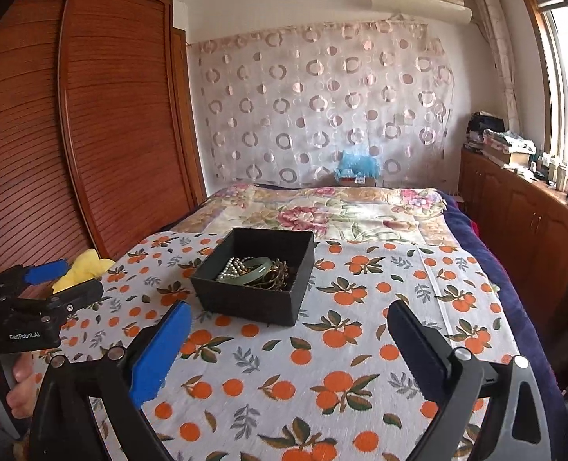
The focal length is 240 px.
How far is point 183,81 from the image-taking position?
5.939 ft

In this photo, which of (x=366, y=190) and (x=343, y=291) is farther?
(x=366, y=190)

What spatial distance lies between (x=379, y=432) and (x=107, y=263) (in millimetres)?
809

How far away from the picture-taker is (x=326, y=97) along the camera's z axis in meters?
1.775

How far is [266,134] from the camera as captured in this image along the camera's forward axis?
2.046 metres

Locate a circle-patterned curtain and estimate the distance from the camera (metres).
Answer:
(322, 105), 1.821 metres

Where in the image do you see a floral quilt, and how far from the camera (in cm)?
[330,211], 122.7 cm

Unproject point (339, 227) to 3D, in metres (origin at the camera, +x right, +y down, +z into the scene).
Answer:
(0.244, -0.014, 1.049)

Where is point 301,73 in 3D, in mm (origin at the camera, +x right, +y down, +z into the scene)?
(140, -1321, 1715)

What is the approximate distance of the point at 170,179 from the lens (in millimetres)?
1217

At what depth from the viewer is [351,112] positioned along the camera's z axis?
179.4 centimetres

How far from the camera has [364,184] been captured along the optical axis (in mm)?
1807

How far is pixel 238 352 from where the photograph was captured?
23.7 centimetres

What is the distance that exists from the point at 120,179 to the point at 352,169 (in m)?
1.714

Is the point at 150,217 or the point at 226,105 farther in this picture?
the point at 226,105

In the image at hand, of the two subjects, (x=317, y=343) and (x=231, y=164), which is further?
(x=231, y=164)

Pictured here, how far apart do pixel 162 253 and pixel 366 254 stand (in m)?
0.383

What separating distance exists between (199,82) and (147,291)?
226.7 cm

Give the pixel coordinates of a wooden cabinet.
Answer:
(526,226)

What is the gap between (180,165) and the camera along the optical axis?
4.230ft
